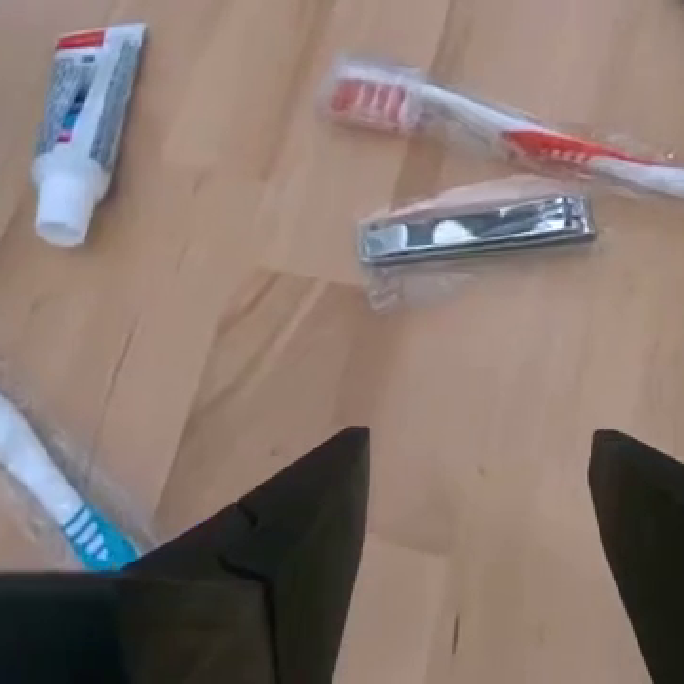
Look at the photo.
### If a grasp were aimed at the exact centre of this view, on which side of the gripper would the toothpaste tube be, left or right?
left

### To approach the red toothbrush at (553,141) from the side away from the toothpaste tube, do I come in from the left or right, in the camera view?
right

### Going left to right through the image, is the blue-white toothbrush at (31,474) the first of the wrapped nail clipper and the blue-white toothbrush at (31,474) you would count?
yes

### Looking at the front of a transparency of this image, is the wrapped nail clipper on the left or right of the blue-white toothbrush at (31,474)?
right

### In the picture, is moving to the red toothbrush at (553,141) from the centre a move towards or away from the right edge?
towards

